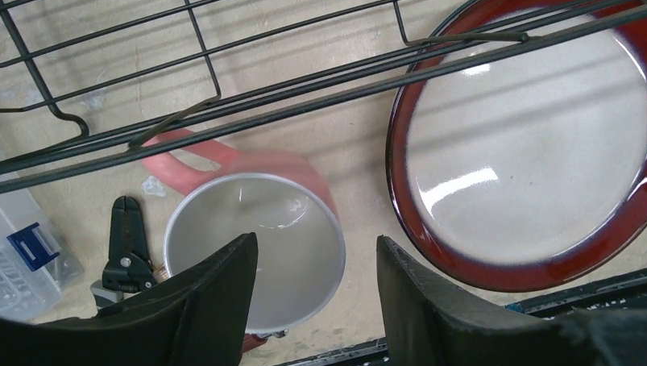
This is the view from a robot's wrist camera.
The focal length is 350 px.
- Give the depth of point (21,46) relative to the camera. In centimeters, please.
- It's 21.0 centimeters away.
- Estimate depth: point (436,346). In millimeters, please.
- 64 millimeters from the camera.
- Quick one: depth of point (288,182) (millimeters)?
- I'd say 150 millimeters.
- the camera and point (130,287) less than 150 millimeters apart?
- no
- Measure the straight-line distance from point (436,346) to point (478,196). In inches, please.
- Straight line: 7.8 inches.
